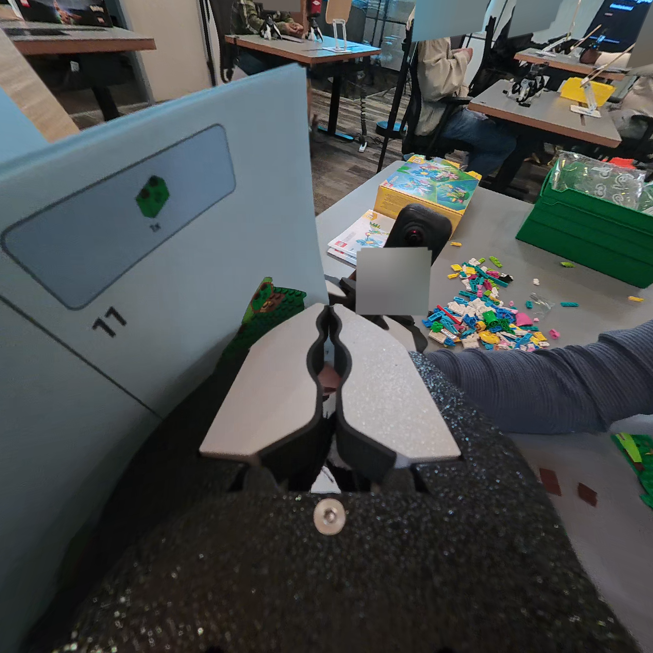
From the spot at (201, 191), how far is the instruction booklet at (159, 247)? 0.7 inches.
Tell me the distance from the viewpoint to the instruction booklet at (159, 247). 2.6 inches.
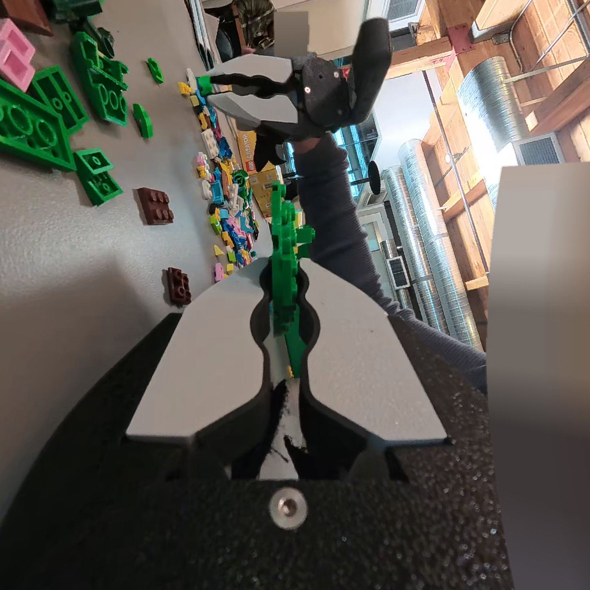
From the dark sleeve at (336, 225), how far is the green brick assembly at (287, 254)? 13.7 inches.
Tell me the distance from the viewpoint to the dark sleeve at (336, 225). 17.3 inches.
